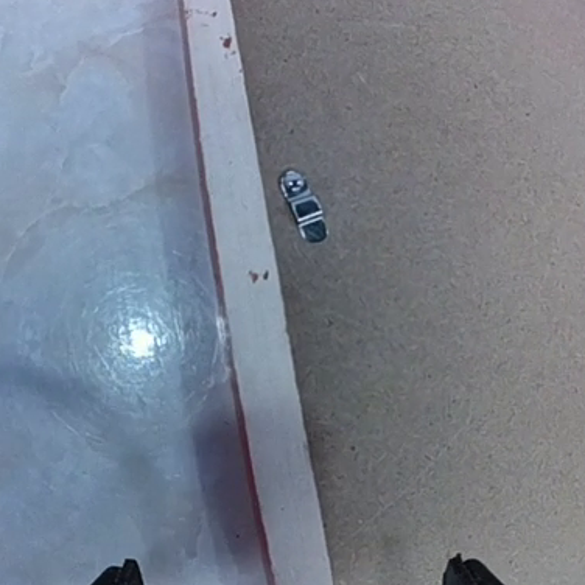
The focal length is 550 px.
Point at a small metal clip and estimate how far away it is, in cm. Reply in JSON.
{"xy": [307, 210], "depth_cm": 15.8}
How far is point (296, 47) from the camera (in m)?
0.167
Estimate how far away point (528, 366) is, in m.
0.162
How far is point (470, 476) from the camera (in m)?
0.154
